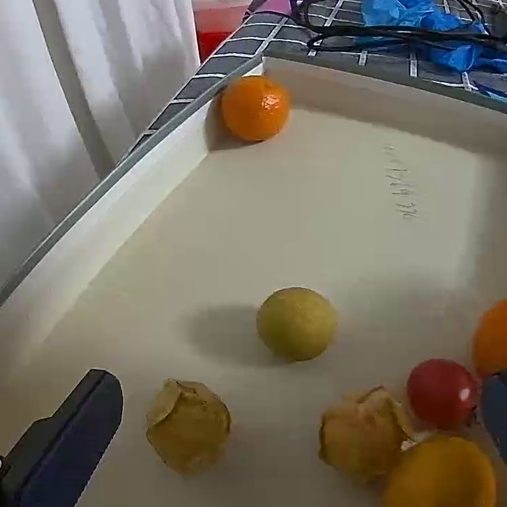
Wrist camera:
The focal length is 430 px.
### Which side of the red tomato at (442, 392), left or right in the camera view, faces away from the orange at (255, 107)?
Right

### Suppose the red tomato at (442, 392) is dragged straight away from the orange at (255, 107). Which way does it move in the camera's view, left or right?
Right

